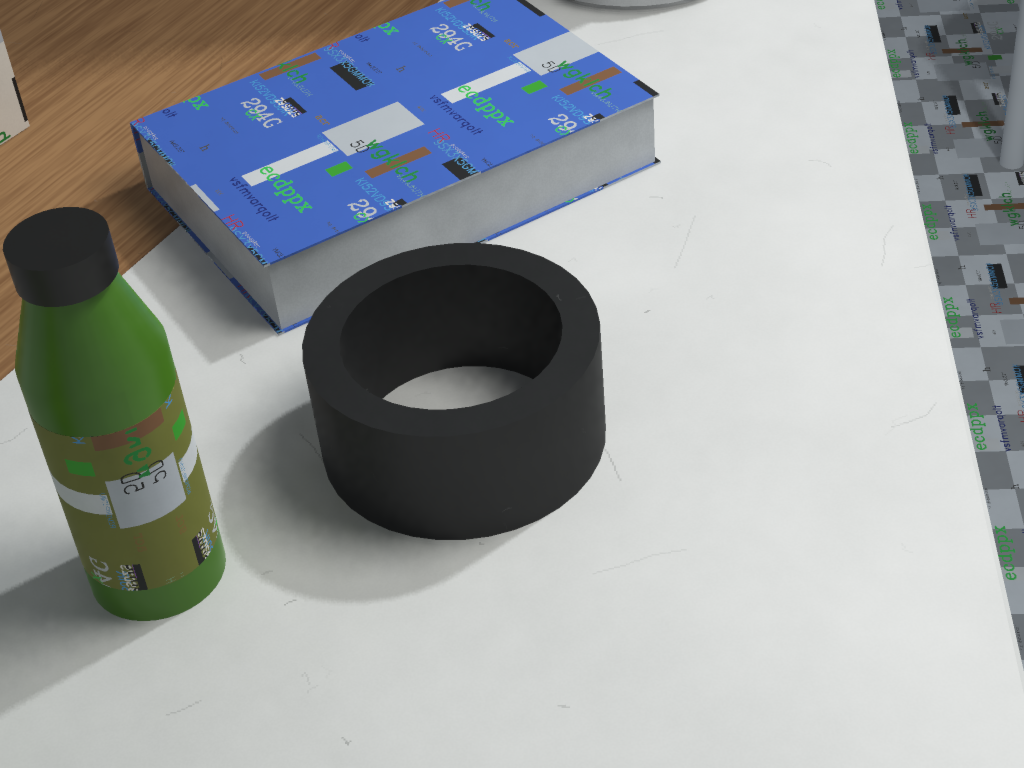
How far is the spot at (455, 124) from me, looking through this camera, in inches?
28.2 in
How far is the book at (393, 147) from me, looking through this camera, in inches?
27.8 in
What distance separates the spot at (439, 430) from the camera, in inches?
22.0 in
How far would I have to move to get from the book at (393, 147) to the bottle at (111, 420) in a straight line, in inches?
9.0 in
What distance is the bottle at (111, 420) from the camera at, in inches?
20.3 in
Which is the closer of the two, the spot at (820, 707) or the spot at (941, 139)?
the spot at (820, 707)
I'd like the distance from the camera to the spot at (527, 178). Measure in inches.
27.9 in
